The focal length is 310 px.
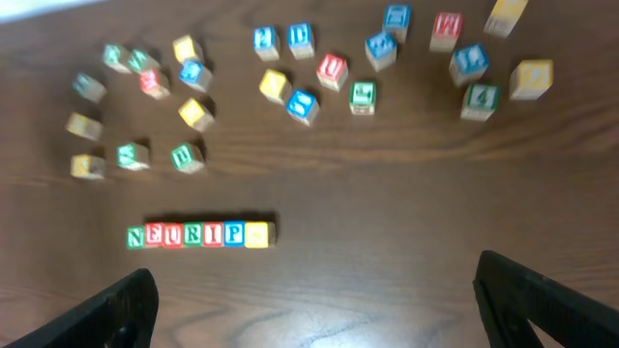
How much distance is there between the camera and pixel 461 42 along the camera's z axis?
15.62 inches

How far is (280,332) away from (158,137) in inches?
13.31

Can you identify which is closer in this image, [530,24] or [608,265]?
[608,265]

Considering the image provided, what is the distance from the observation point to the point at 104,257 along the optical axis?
0.48 metres

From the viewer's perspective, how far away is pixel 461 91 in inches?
15.21

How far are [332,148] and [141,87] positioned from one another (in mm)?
308

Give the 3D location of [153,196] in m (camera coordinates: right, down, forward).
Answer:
(-0.232, 0.037, 0.474)

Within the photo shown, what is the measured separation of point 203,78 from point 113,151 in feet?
0.64

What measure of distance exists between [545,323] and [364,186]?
331 millimetres

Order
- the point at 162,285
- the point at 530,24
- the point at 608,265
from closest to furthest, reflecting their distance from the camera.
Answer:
the point at 608,265 < the point at 530,24 < the point at 162,285

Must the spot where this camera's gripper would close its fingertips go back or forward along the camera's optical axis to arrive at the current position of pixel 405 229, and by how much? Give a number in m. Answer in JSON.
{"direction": "forward", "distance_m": 0.282}

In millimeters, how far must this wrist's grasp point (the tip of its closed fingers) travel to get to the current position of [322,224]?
310

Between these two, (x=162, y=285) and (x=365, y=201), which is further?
(x=162, y=285)

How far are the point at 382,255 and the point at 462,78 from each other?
233mm

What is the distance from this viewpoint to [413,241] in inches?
14.64

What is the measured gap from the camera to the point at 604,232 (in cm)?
32.6

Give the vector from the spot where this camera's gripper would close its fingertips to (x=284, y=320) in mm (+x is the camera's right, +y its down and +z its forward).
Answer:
(-27, 152, 300)

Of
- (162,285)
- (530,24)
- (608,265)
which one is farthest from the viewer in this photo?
(162,285)

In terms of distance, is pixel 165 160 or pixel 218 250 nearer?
pixel 218 250

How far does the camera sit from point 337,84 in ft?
1.35

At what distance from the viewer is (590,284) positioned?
321 mm

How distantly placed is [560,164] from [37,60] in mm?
856

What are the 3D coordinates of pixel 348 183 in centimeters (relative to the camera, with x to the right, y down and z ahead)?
(5.4, 1.4, 40.3)

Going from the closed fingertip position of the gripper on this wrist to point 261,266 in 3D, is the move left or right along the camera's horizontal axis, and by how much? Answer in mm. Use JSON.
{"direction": "left", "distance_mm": 59}

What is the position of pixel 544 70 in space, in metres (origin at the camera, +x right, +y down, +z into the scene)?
(0.260, -0.112, 0.340)

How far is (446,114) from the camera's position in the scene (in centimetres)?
38.7

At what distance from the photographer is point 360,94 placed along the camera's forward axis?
38.8cm
